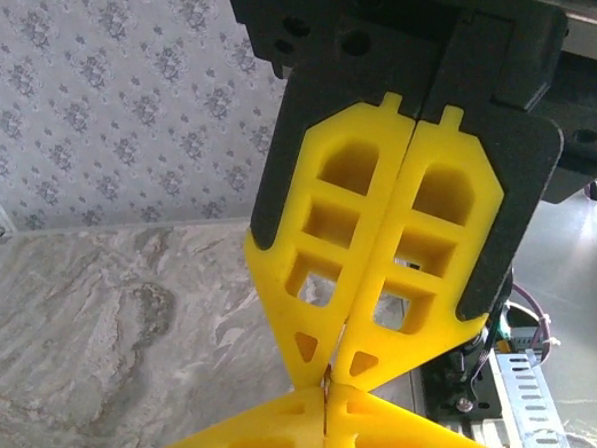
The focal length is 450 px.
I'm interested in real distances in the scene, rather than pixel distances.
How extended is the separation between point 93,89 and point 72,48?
61 mm

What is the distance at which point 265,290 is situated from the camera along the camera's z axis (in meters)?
0.092

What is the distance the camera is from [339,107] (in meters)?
0.087

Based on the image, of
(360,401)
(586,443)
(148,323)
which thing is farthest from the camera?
(148,323)

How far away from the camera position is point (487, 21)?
3.19 inches

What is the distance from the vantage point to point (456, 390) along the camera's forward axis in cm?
42.0

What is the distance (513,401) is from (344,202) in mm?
419

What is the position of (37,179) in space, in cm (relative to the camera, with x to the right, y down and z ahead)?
(-45.7, -7.7, 80.3)

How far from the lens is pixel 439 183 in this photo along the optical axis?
8.9cm

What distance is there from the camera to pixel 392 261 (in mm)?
86

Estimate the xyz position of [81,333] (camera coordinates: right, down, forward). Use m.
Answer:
(-0.271, 0.138, 0.565)

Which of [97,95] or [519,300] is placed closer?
[519,300]

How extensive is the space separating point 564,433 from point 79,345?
0.533 meters

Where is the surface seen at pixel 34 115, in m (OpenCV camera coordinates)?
(-0.417, -0.172, 0.731)

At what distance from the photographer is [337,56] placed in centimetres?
8.8

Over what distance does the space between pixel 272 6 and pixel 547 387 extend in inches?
17.82

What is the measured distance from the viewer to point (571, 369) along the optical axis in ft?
1.410

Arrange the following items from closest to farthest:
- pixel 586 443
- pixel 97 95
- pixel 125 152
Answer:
pixel 586 443 < pixel 97 95 < pixel 125 152

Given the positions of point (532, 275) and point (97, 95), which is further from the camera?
point (97, 95)

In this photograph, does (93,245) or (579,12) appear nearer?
(579,12)

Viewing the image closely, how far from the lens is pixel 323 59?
8.8 cm

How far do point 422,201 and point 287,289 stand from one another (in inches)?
1.35

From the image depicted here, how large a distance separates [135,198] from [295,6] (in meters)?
0.767
